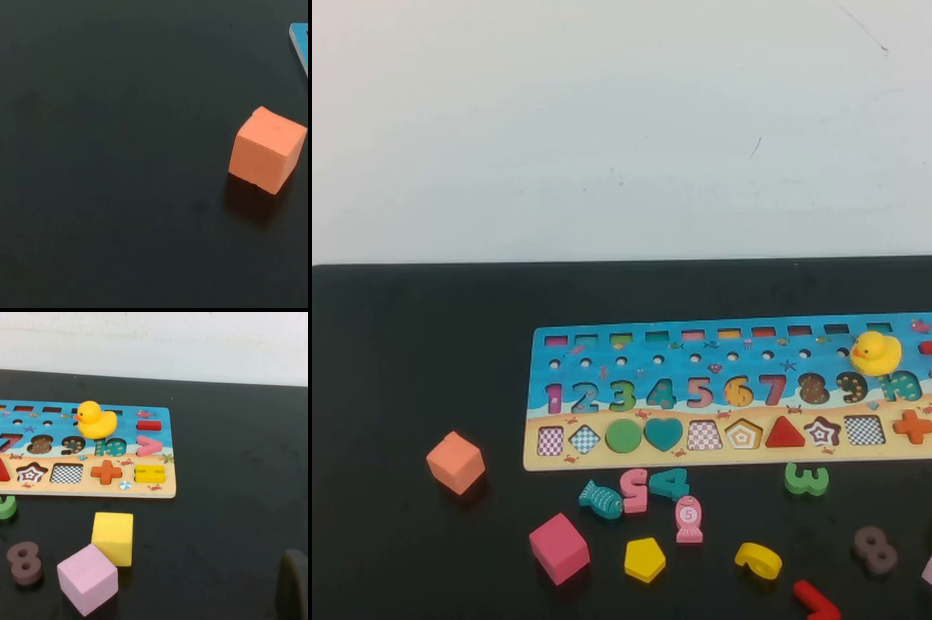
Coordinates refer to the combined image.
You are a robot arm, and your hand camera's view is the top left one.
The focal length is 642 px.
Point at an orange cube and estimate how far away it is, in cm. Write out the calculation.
Position in the image: (267, 149)
Endpoints: (249, 183), (282, 117)
Size in pixels = √((282 - 249)² + (183 - 117)²) = 74 px
Real size ≈ 4.6 cm
Depth = focal length · real size / size in pixels = 642 · 4.6 / 74 = 39.9 cm
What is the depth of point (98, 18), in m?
0.55
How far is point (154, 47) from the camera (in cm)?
51.8
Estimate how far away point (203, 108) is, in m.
0.46
